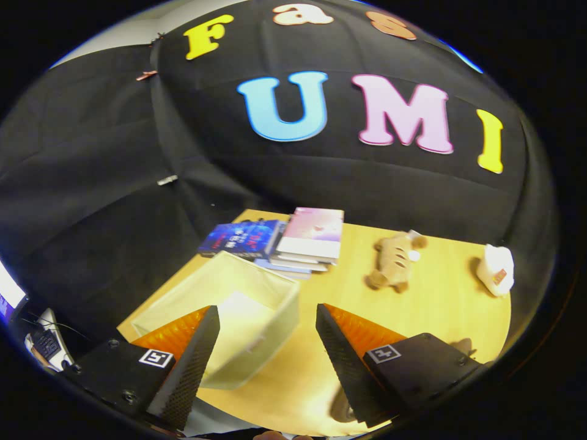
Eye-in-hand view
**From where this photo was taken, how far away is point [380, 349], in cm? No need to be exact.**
~7 centimetres

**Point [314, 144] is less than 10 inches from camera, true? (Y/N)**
N

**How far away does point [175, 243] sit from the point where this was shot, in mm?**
~951 millimetres

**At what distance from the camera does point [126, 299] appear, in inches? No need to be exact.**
~26 inches

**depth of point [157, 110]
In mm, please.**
~738 millimetres

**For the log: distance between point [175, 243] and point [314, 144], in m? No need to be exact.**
~0.89 metres

